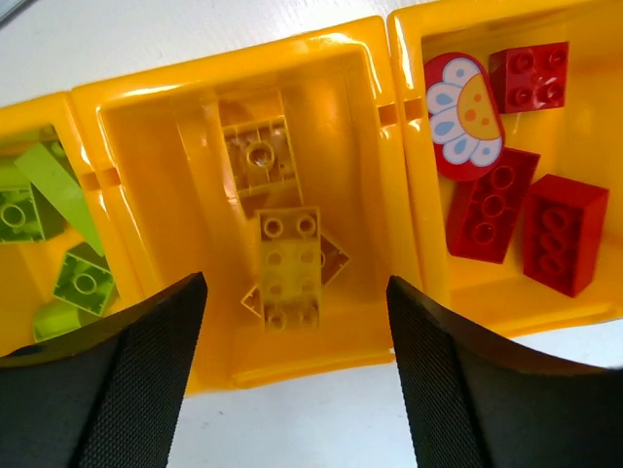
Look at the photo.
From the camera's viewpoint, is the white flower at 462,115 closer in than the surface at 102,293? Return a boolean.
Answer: true
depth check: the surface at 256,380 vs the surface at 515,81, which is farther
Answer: the surface at 256,380
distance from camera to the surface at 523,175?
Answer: approximately 0.199 m
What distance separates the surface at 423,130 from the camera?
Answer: approximately 0.145 m
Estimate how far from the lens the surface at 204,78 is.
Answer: approximately 0.140 m
